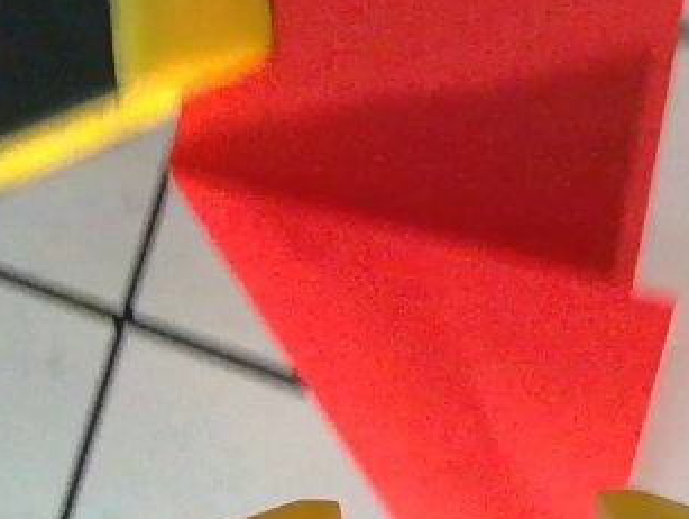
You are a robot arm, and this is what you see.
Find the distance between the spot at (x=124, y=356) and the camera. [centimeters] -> About 24.3 centimeters.
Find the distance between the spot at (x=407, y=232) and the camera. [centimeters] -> About 19.0 centimeters.
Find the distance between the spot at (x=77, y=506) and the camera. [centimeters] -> About 24.4 centimeters.
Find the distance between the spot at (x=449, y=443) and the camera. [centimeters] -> About 18.9 centimeters.
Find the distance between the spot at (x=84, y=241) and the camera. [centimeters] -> About 25.3 centimeters.
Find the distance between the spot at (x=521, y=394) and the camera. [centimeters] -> About 18.3 centimeters.
